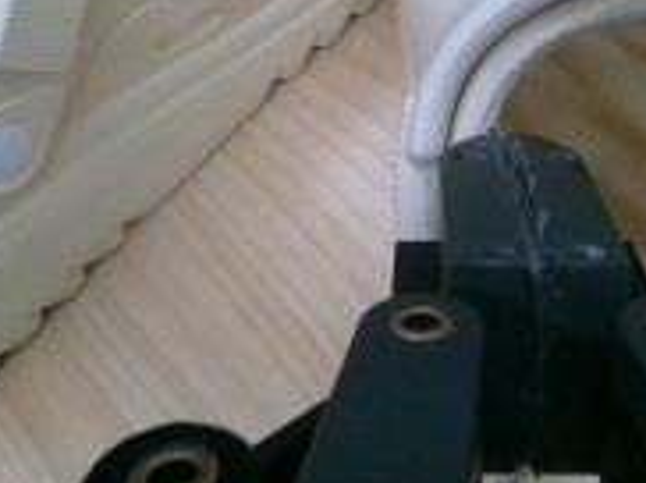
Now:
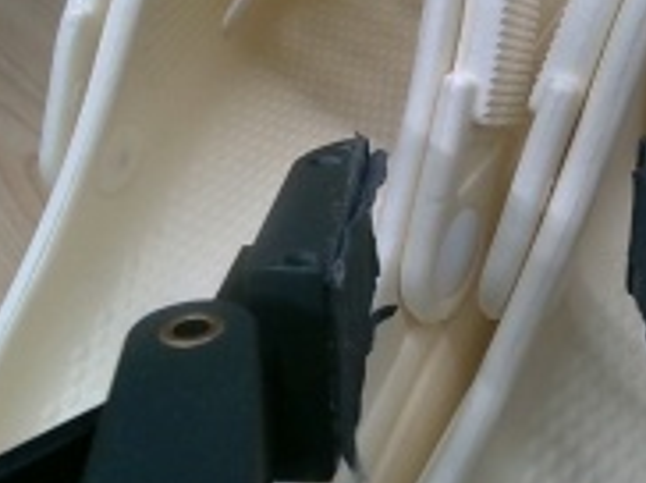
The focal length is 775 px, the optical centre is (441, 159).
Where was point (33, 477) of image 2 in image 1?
on the gripper
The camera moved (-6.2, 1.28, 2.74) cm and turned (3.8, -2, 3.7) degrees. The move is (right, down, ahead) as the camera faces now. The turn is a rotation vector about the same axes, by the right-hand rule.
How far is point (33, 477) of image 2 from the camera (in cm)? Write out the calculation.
In image 1: it moves with the camera, so can't triangulate
Depth ≈ 6.2 cm
